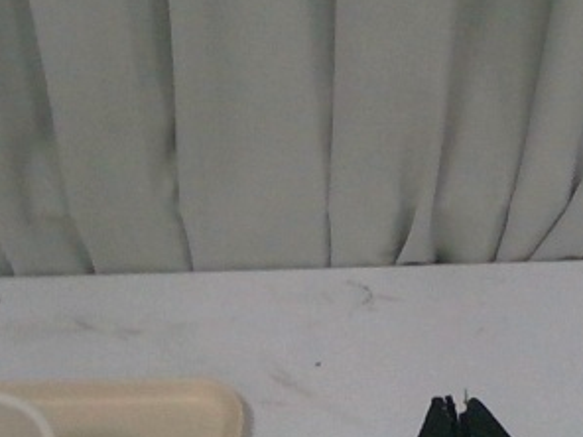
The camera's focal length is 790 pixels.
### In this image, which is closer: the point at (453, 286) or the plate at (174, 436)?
plate at (174, 436)

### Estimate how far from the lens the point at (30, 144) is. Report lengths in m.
0.511

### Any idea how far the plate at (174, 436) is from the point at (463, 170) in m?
0.244

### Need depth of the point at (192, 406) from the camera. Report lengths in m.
0.463

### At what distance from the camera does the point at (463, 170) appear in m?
0.508

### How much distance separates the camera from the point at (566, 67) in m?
0.449

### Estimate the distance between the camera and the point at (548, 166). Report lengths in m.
0.496

